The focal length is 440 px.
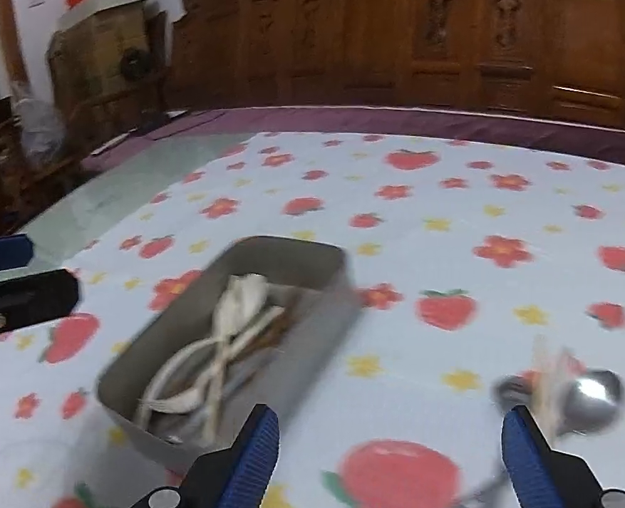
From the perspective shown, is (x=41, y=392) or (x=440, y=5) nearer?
(x=41, y=392)

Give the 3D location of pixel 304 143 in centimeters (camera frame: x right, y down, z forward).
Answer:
(-1.9, -20.4, 79.9)

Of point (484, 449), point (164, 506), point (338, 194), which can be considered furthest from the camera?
point (338, 194)

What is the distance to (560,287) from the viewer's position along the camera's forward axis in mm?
349

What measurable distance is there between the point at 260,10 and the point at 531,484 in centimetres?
183.9

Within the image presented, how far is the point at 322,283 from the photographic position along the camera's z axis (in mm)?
394

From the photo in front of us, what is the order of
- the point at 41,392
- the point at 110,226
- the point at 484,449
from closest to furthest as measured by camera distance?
the point at 484,449, the point at 41,392, the point at 110,226

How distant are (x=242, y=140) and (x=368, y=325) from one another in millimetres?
643

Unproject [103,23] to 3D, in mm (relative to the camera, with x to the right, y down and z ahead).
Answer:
(-1006, -1078, 1672)

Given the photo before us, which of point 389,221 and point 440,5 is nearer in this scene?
point 389,221

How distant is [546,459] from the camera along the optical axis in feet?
0.255

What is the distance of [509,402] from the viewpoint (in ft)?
0.862

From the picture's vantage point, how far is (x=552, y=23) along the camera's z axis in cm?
101.4

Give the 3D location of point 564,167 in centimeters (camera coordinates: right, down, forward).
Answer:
(35.8, -13.6, 55.7)

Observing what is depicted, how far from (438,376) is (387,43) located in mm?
1312

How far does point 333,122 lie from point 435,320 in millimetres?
1037

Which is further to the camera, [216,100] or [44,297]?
[216,100]

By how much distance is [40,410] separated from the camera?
34.3 centimetres

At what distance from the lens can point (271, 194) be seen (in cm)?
61.8

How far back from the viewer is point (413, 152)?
671mm

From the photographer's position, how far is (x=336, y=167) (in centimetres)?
66.4

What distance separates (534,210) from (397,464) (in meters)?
0.356

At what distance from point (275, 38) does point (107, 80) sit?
816 mm
